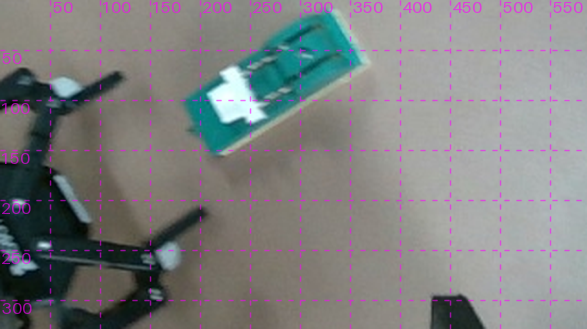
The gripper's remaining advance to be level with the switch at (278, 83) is 29.8 cm.
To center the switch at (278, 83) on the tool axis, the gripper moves 2.1 cm to the right and 1.1 cm up.
